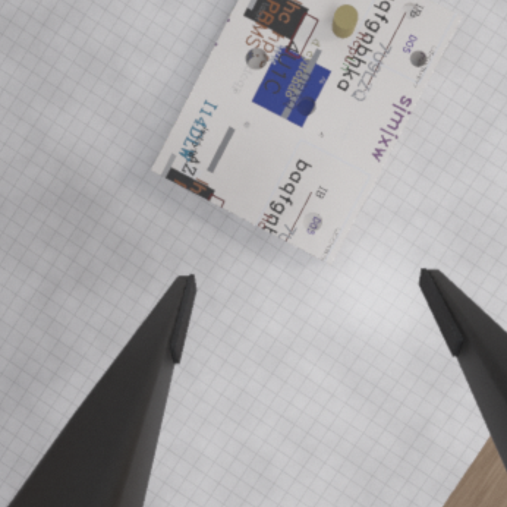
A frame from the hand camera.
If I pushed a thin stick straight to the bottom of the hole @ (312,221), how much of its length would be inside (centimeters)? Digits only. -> 0.6
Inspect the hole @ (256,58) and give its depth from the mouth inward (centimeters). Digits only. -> 1.8
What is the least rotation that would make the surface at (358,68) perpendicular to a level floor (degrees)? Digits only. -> 90
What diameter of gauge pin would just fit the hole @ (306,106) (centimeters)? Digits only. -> 1.5
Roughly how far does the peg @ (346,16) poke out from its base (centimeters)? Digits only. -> 1.7
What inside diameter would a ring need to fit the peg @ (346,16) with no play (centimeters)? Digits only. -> 1.8
